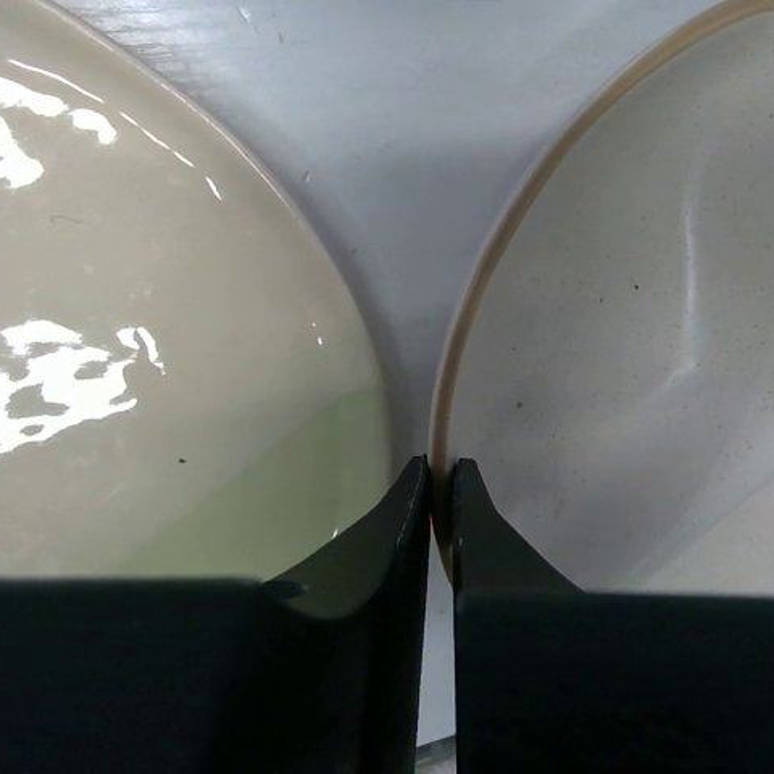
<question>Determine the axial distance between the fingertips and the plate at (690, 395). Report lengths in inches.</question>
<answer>1.3 inches from the fingertips.</answer>
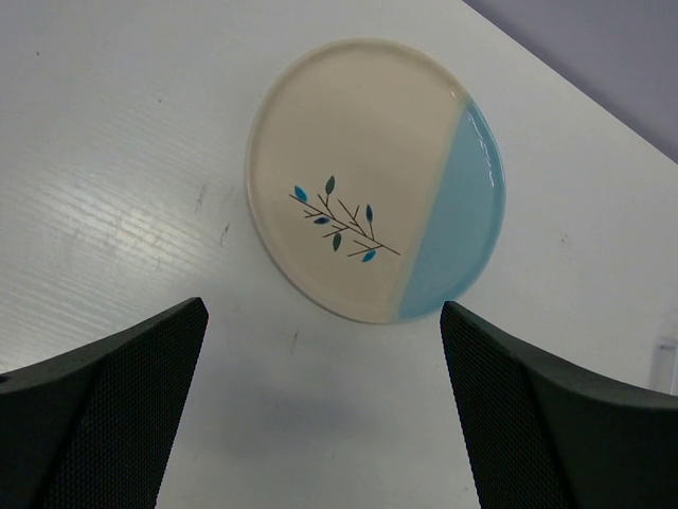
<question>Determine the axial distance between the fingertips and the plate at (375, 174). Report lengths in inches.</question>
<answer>6.4 inches from the fingertips.</answer>
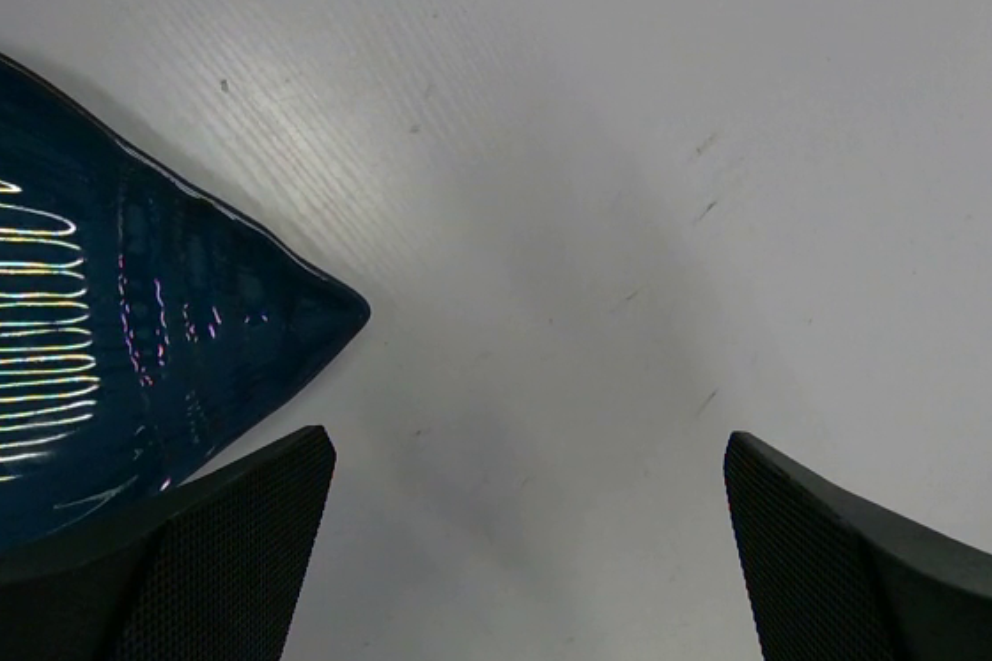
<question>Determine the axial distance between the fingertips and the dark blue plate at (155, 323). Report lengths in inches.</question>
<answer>2.5 inches from the fingertips.</answer>
